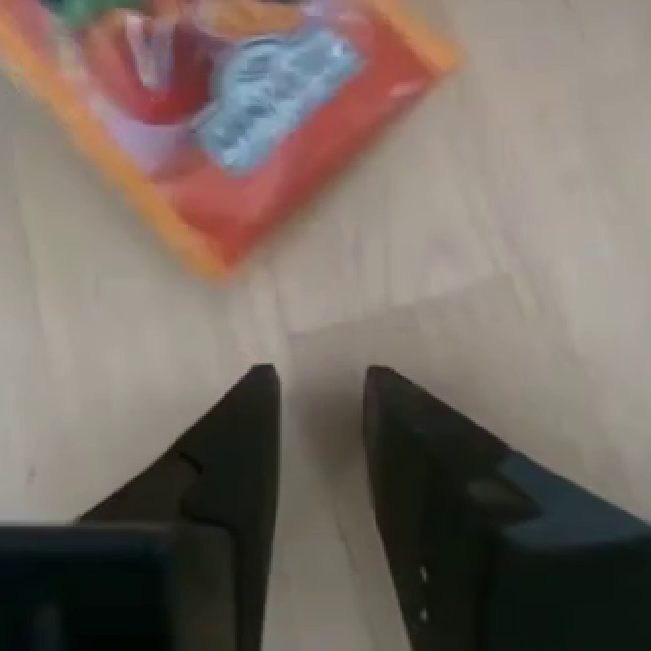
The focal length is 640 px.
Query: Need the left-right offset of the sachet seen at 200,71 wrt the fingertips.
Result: The lateral shift required before the jaws line up with the sachet seen at 200,71 is 2.2 centimetres left.
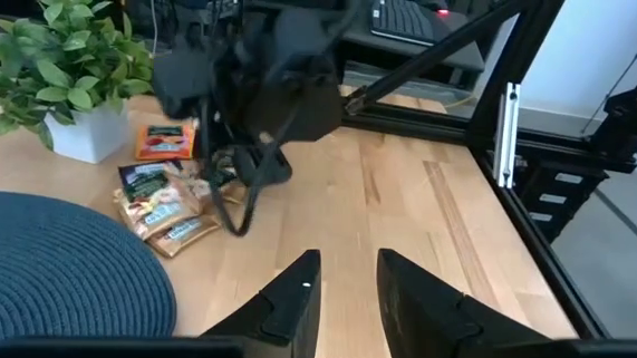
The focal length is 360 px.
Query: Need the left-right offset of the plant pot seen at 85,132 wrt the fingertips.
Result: The lateral shift required before the jaws line up with the plant pot seen at 85,132 is 24.6 centimetres left.
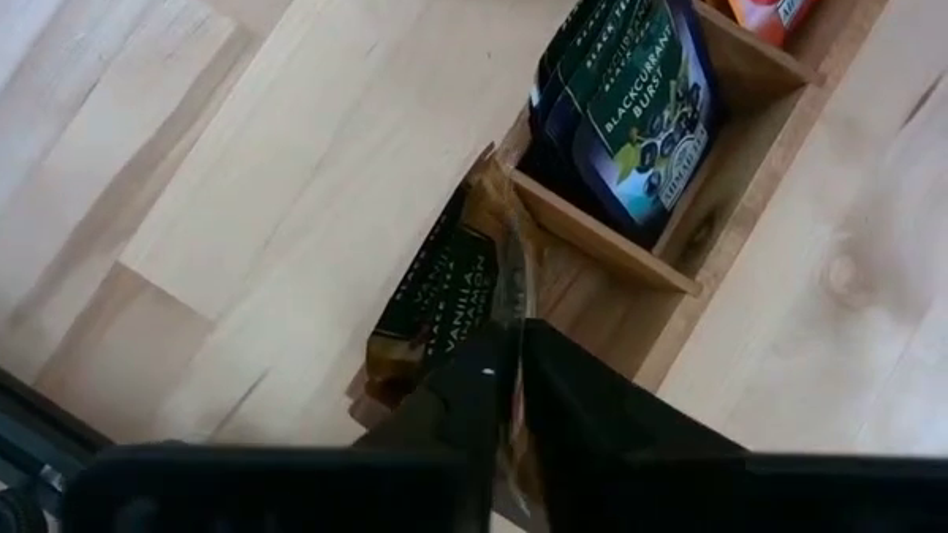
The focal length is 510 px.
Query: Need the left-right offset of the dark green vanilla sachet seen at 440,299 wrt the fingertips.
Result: The lateral shift required before the jaws line up with the dark green vanilla sachet seen at 440,299 is 1.2 centimetres left.
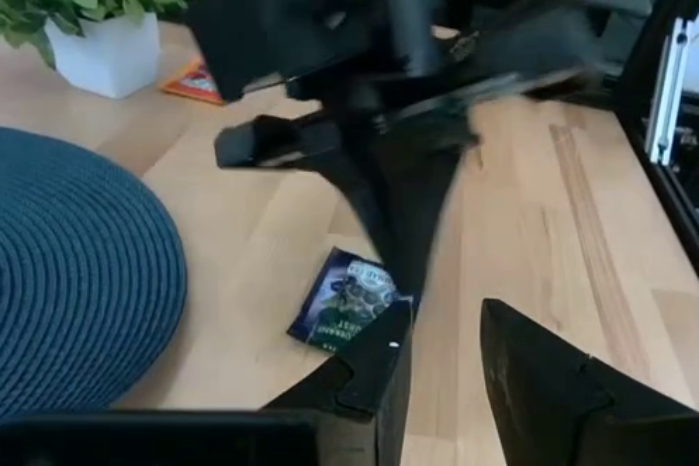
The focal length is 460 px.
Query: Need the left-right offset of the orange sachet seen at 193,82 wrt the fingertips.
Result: The lateral shift required before the jaws line up with the orange sachet seen at 193,82 is 21.4 centimetres left.
